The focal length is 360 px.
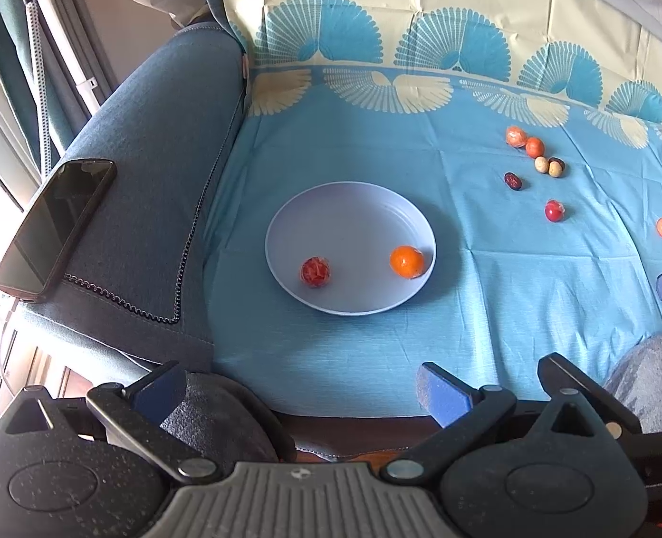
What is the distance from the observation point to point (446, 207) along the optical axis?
0.47 meters

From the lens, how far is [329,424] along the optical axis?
1.066 feet

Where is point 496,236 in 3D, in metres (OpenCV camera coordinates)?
(0.224, -0.045, 0.441)

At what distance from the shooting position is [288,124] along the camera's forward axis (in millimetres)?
598

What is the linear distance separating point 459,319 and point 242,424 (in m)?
0.25

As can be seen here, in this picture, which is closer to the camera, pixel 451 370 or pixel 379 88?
pixel 451 370

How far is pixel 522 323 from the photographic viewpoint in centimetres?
36.7

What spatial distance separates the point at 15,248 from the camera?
0.23m

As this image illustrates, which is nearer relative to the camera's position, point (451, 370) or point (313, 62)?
point (451, 370)

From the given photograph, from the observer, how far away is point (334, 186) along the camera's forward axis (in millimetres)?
463

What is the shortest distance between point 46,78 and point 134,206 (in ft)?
2.10

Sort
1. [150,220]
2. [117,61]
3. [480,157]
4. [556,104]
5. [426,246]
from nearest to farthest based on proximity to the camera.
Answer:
[150,220], [426,246], [480,157], [556,104], [117,61]

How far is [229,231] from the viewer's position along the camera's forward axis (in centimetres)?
45.1

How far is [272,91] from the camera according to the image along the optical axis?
0.66m

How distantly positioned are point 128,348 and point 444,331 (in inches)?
12.37

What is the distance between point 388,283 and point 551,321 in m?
0.21

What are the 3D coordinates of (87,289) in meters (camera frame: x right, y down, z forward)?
(-0.201, 0.016, 0.243)

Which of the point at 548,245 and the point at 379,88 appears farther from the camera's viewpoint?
the point at 379,88

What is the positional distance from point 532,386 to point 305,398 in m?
0.25

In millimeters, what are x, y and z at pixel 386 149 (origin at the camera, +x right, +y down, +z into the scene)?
(92, -194, 551)

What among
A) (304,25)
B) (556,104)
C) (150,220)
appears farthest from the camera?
(556,104)

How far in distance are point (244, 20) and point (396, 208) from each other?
516mm

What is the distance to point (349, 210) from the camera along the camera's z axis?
0.46 m
